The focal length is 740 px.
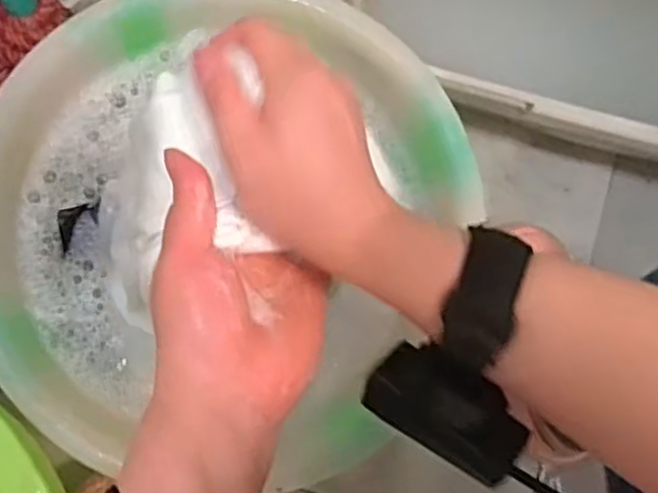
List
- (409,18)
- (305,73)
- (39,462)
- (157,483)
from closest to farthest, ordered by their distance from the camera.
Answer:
1. (157,483)
2. (305,73)
3. (39,462)
4. (409,18)

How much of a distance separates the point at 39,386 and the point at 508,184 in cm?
50.9

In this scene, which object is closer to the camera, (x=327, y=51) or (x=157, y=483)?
(x=157, y=483)

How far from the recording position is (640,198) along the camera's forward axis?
88.7 cm

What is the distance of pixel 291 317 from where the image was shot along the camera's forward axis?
0.32 meters

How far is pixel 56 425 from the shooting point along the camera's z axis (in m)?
0.57

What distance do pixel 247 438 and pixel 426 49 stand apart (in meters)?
0.64

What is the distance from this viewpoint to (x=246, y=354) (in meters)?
0.29

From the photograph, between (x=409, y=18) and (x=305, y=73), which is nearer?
(x=305, y=73)

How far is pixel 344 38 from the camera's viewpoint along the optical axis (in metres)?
0.65

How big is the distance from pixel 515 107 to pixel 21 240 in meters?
0.45

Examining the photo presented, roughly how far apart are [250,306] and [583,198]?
56.9 cm

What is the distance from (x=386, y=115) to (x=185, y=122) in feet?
1.26

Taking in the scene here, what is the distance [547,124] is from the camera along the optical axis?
2.195ft

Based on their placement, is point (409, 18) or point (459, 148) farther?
point (409, 18)

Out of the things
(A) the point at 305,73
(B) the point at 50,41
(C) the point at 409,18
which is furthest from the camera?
(C) the point at 409,18

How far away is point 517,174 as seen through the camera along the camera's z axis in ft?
2.63

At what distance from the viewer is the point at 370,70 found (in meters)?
0.66

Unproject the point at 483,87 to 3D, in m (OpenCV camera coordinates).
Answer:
(0.133, -0.140, 0.662)

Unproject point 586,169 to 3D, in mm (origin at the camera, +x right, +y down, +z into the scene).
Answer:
(262, -80, 795)

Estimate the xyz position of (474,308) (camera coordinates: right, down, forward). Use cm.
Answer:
(5.6, 2.4, 29.8)

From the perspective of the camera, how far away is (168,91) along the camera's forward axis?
330mm

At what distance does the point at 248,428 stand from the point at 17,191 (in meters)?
0.44
